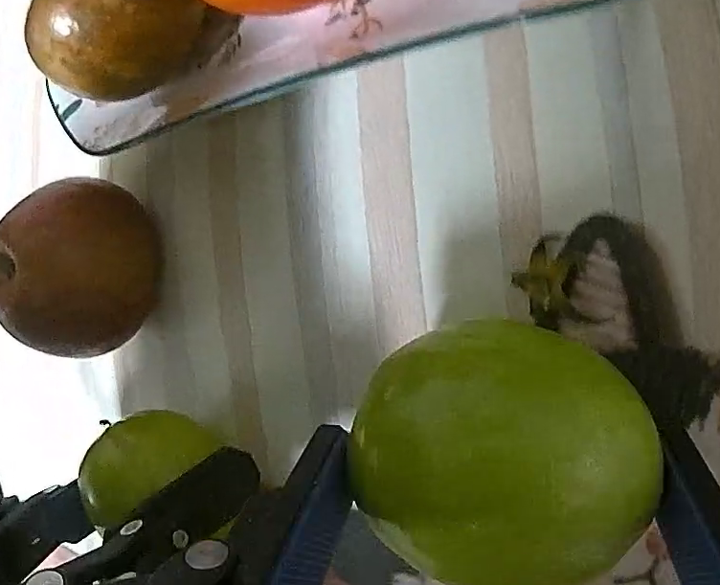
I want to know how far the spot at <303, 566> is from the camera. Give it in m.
Approximately 0.088m.
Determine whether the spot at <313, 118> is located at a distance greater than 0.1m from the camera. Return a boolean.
True
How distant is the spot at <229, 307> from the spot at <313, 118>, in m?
Approximately 0.068m.
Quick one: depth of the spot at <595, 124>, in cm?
Approximately 12.3cm.
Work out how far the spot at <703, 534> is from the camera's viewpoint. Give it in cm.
Approximately 7.2cm.
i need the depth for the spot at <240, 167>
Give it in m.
Approximately 0.187m.
